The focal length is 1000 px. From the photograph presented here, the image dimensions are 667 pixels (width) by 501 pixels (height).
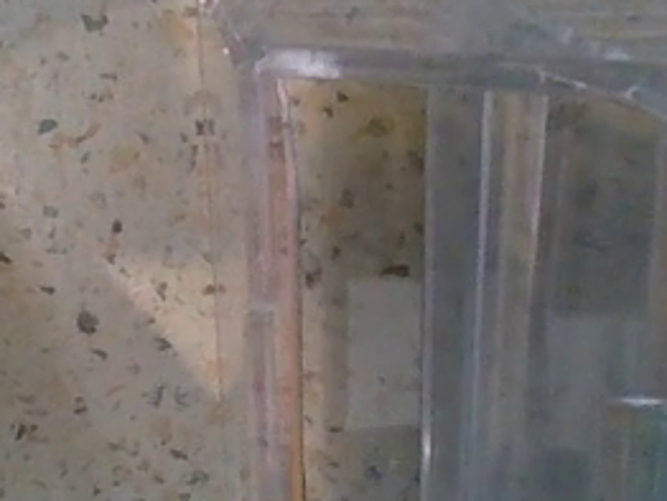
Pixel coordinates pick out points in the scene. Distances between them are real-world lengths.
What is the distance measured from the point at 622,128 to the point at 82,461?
0.10m

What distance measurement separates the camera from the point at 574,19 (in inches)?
4.46

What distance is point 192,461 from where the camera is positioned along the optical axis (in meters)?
0.16

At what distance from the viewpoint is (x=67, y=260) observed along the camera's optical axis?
147mm

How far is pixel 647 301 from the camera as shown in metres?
0.13

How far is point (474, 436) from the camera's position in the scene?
142mm

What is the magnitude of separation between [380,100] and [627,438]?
57mm

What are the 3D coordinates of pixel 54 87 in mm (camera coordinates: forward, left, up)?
(137, 39, 23)

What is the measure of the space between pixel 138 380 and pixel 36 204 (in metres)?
0.03

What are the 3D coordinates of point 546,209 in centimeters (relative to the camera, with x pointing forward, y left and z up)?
(12.8, -2.7, 0.5)

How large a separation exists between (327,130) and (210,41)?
1.9cm

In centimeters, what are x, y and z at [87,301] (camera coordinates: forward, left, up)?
(14.9, 3.7, -0.8)

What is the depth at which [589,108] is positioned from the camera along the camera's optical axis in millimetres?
123

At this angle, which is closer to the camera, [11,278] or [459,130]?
[459,130]

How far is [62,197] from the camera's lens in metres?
0.14

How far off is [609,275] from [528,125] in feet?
0.07

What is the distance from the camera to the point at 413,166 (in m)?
0.13

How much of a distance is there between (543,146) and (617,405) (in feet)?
0.12

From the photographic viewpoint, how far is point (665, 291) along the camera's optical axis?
0.13 meters
